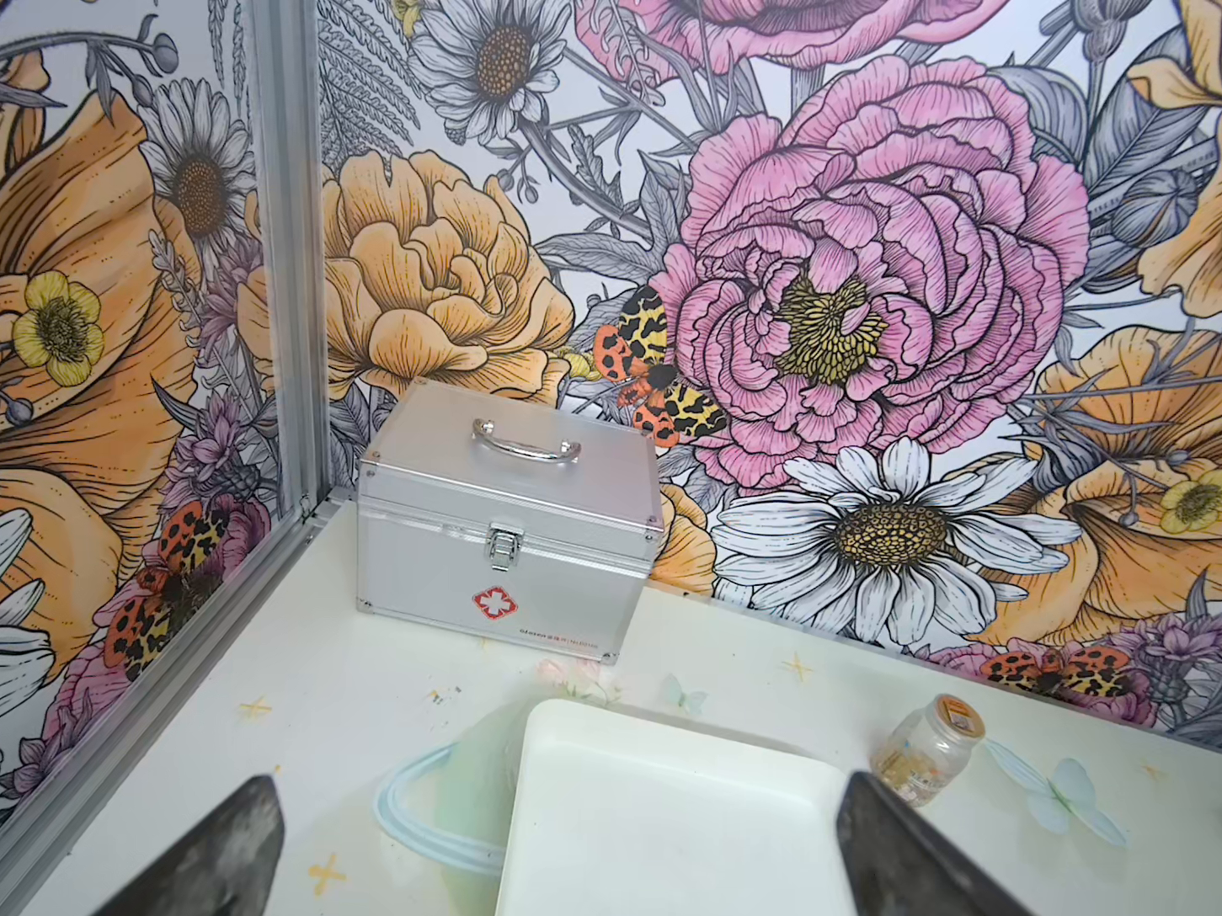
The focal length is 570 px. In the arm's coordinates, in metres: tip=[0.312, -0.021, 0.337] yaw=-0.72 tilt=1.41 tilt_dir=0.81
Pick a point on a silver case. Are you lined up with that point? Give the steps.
Silver case: pixel (446, 492)
Spot straight below the gripper: below the picture
Offset right in the picture ≈ -0.060 m
Offset up in the picture ≈ 0.321 m
Picture right, in the arm's axes = (cos(yaw), sin(yaw)) = (cos(-0.72), sin(-0.72)) = (0.752, -0.659)
Picture up, in the arm's axes = (-sin(yaw), cos(yaw)) = (0.659, 0.752)
Move = offset right × picture right + offset up × picture up = -0.060 × (0.752, -0.659) + 0.321 × (0.659, 0.752) = (0.166, 0.281) m
New position = tip + move = (0.312, -0.021) + (0.166, 0.281) = (0.478, 0.260) m
Distance to move = √(0.166² + 0.281²) = 0.326 m
Lined up (within 0.02 m)? 0.326 ≥ 0.02, so no
